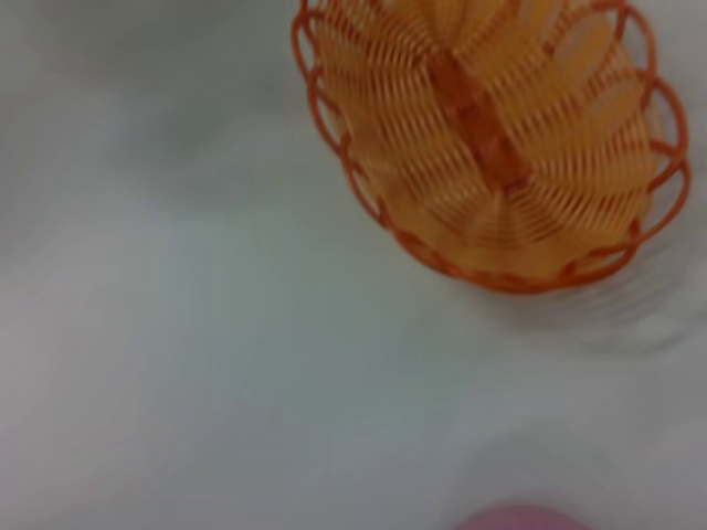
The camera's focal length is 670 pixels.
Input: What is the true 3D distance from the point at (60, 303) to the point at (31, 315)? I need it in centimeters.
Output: 1.3 cm
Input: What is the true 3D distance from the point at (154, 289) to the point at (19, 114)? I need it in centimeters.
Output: 12.0 cm
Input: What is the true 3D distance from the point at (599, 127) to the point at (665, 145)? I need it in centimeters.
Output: 3.0 cm
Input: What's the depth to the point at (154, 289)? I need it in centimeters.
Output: 28.1 cm
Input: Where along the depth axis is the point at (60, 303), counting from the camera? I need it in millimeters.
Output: 285 mm
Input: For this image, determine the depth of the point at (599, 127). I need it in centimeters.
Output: 25.9 cm
